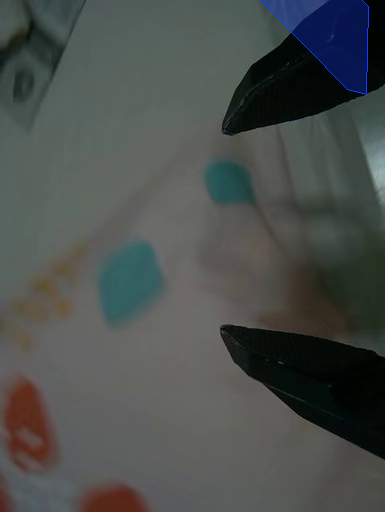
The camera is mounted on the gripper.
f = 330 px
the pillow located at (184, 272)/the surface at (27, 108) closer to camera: the pillow located at (184, 272)
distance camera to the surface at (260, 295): 18.7 centimeters
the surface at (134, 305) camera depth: 19.9 centimeters
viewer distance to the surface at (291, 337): 9.7 centimeters
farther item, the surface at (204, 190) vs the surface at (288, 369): the surface at (204, 190)
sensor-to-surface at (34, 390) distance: 23.1 centimeters
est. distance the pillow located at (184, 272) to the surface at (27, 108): 42.7 centimeters
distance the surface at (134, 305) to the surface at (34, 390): 10.8 centimeters
